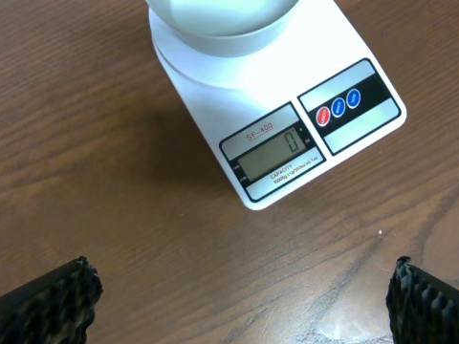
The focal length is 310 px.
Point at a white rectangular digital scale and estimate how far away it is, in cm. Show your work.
Pixel: (293, 104)
Opposite edges: (193, 118), (350, 24)
Size in the image = sqrt((350 - 193)**2 + (118 - 24)**2) = 183 px
Actual size ~ 15.0 cm
Depth = focal length * actual size / size in the image = 310 * 15.0 / 183 = 25.4 cm
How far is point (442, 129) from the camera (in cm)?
25.8
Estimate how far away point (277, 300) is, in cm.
24.2
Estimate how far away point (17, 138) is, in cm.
27.6
